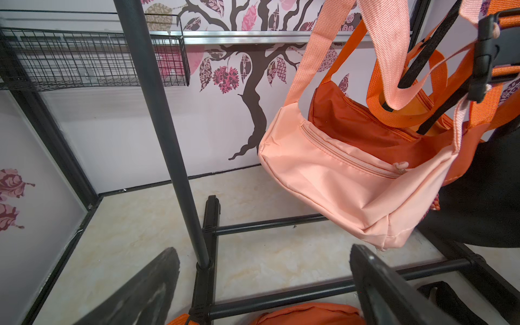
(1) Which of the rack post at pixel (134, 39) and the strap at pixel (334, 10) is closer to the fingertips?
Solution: The rack post
